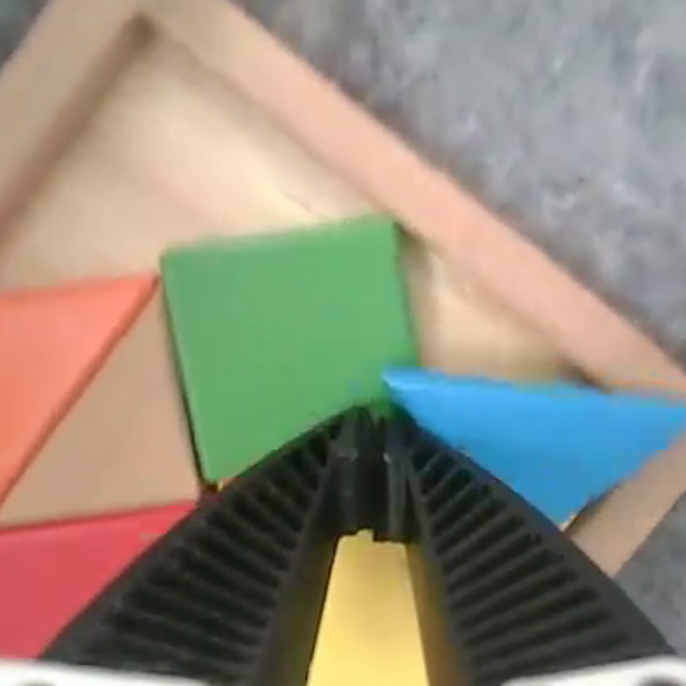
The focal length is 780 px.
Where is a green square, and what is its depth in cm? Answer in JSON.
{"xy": [287, 320], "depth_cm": 12.0}
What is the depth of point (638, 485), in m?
0.128
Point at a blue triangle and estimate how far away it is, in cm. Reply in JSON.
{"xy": [561, 441], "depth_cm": 12.2}
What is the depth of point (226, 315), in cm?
11.9
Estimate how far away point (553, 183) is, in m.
0.128
